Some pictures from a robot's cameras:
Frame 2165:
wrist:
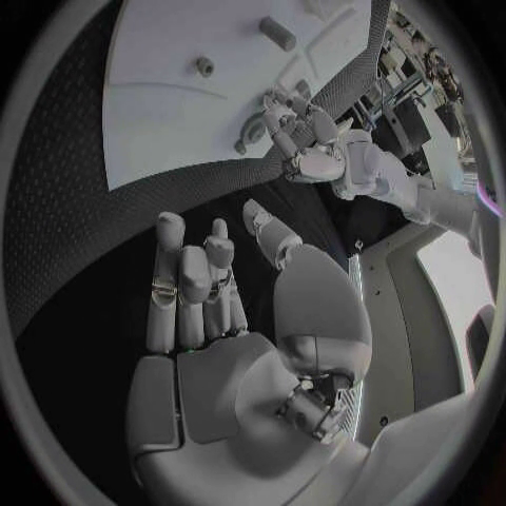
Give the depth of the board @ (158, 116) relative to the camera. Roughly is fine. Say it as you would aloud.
Ten centimetres.
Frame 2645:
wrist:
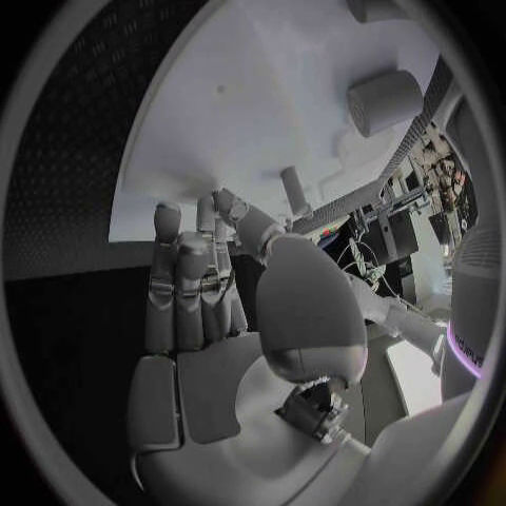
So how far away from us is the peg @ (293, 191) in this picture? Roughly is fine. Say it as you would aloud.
Twelve centimetres.
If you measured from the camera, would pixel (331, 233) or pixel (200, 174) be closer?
Pixel (200, 174).
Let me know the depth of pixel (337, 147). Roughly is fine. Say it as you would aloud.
Thirteen centimetres.
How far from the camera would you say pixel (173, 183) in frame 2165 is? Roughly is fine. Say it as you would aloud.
Twenty-two centimetres.
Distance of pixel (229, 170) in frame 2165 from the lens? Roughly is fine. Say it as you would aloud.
Thirty-four centimetres.
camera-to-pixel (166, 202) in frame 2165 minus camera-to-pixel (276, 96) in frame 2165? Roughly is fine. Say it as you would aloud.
Eight centimetres.
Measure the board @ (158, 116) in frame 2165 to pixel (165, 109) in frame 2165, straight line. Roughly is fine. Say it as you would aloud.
One centimetre.
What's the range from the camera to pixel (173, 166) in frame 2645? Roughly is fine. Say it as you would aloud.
Eight centimetres.
